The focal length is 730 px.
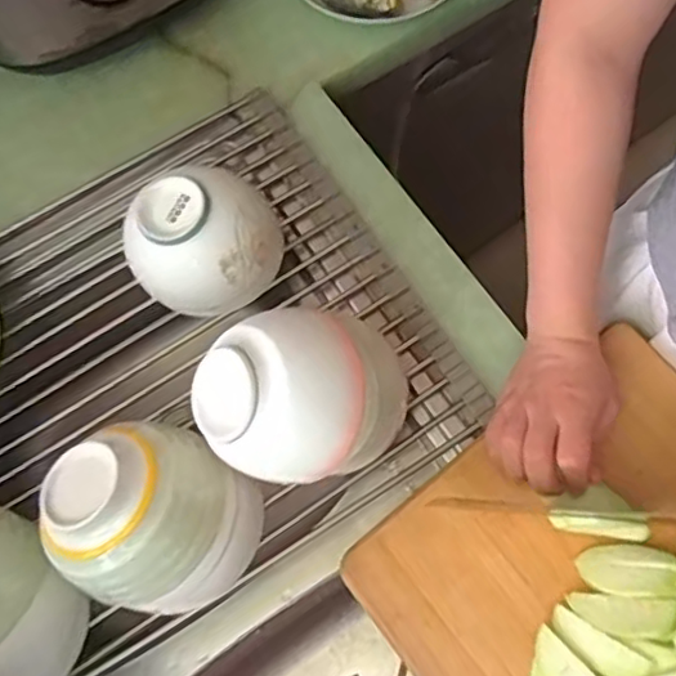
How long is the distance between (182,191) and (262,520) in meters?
0.241

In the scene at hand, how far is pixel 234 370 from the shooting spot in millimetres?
448

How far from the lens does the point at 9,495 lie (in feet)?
1.841

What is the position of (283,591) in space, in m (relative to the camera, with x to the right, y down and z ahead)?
(-0.036, 0.181, 0.547)

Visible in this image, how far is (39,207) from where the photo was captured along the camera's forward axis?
2.055 ft

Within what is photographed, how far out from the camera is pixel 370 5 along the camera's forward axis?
2.011 ft

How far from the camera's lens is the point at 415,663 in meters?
0.488

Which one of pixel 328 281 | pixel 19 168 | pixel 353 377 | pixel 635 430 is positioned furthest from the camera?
pixel 19 168

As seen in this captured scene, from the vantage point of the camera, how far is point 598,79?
39.8 centimetres

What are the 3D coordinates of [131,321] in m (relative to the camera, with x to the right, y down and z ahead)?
(-0.159, -0.015, 0.594)

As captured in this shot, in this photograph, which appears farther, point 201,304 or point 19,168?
point 19,168

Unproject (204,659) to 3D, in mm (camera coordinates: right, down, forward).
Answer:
(-91, 224, 544)

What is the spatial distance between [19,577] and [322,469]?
0.632 ft

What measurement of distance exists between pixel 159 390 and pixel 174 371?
18 mm

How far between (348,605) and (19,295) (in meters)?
0.403

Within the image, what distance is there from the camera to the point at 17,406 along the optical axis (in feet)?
1.920

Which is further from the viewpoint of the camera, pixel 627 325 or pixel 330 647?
pixel 330 647

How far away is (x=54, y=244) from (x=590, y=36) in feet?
1.487

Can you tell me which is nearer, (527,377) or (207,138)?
(527,377)

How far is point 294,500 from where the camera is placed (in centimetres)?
54.1

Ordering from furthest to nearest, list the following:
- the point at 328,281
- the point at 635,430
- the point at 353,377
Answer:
the point at 328,281 → the point at 635,430 → the point at 353,377

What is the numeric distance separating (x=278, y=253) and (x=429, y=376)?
162 mm

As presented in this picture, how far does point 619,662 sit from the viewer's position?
1.469ft
